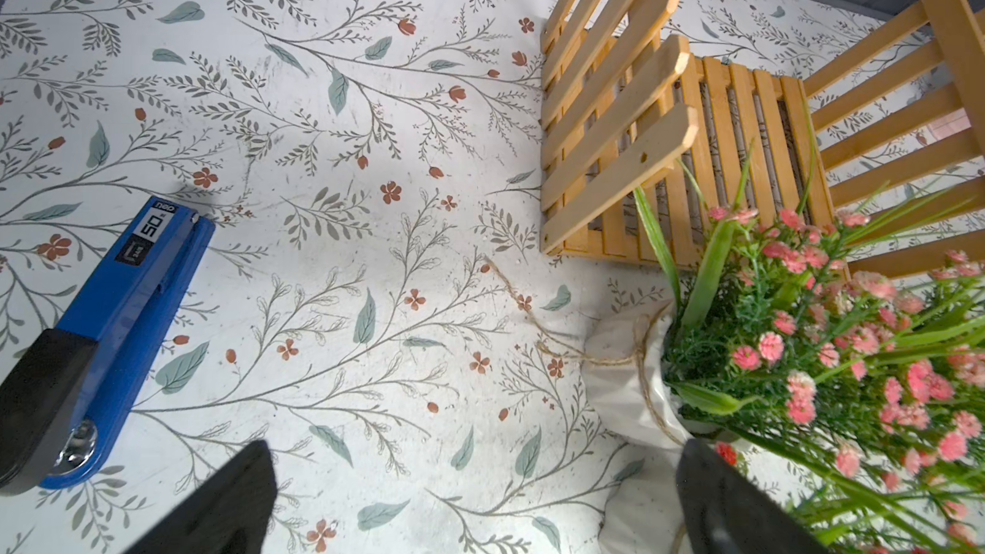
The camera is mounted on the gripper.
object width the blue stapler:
2.3 in
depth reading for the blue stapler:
7.3 in
